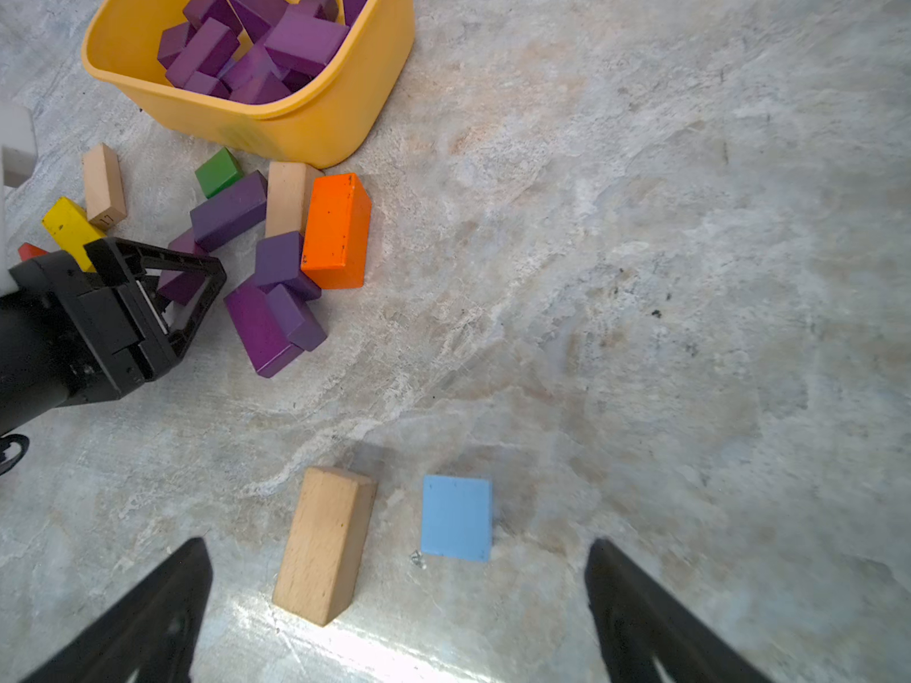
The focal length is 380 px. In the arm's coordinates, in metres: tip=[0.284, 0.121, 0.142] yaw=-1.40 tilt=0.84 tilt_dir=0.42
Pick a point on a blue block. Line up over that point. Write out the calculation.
Blue block: at (455, 534)
Going straight down, the gripper lands at: (463, 524)
Offset right in the picture ≈ -0.004 m
Offset up in the picture ≈ -0.004 m
Picture right, in the arm's axes = (cos(yaw), sin(yaw)) = (cos(-1.40), sin(-1.40)) = (0.170, -0.985)
Picture up, in the arm's axes = (-sin(yaw), cos(yaw)) = (0.985, 0.170)
Move = offset right × picture right + offset up × picture up = -0.004 × (0.170, -0.985) + (-0.004) × (0.985, 0.170) = (-0.005, 0.003) m
Target = tip + move = (0.284, 0.121) + (-0.005, 0.003) = (0.279, 0.124) m
Distance to move = √((-0.005)² + 0.003²) = 0.006 m
Lined up before the move (within 0.02 m)? 0.006 < 0.02, so yes
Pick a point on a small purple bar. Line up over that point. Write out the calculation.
Small purple bar: at (300, 325)
Going straight down, the gripper lands at: (463, 524)
Offset right in the picture ≈ -0.096 m
Offset up in the picture ≈ 0.104 m
Picture right, in the arm's axes = (cos(yaw), sin(yaw)) = (cos(-1.40), sin(-1.40)) = (0.170, -0.985)
Picture up, in the arm's axes = (-sin(yaw), cos(yaw)) = (0.985, 0.170)
Move = offset right × picture right + offset up × picture up = -0.096 × (0.170, -0.985) + 0.104 × (0.985, 0.170) = (0.086, 0.112) m
Target = tip + move = (0.284, 0.121) + (0.086, 0.112) = (0.370, 0.233) m
Distance to move = √(0.086² + 0.112²) = 0.141 m
Lined up before the move (within 0.02 m)? 0.141 ≥ 0.02, so no
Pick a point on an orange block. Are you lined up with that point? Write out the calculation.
Orange block: at (337, 226)
Going straight down, the gripper lands at: (463, 524)
Offset right in the picture ≈ -0.071 m
Offset up in the picture ≈ 0.163 m
Picture right, in the arm's axes = (cos(yaw), sin(yaw)) = (cos(-1.40), sin(-1.40)) = (0.170, -0.985)
Picture up, in the arm's axes = (-sin(yaw), cos(yaw)) = (0.985, 0.170)
Move = offset right × picture right + offset up × picture up = -0.071 × (0.170, -0.985) + 0.163 × (0.985, 0.170) = (0.148, 0.098) m
Target = tip + move = (0.284, 0.121) + (0.148, 0.098) = (0.432, 0.219) m
Distance to move = √(0.148² + 0.098²) = 0.178 m
Lined up (within 0.02 m)? 0.178 ≥ 0.02, so no
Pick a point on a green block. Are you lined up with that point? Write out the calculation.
Green block: at (220, 172)
Going straight down, the gripper lands at: (463, 524)
Offset right in the picture ≈ -0.185 m
Offset up in the picture ≈ 0.239 m
Picture right, in the arm's axes = (cos(yaw), sin(yaw)) = (cos(-1.40), sin(-1.40)) = (0.170, -0.985)
Picture up, in the arm's axes = (-sin(yaw), cos(yaw)) = (0.985, 0.170)
Move = offset right × picture right + offset up × picture up = -0.185 × (0.170, -0.985) + 0.239 × (0.985, 0.170) = (0.204, 0.223) m
Target = tip + move = (0.284, 0.121) + (0.204, 0.223) = (0.488, 0.344) m
Distance to move = √(0.204² + 0.223²) = 0.302 m
Lined up (within 0.02 m)? 0.302 ≥ 0.02, so no
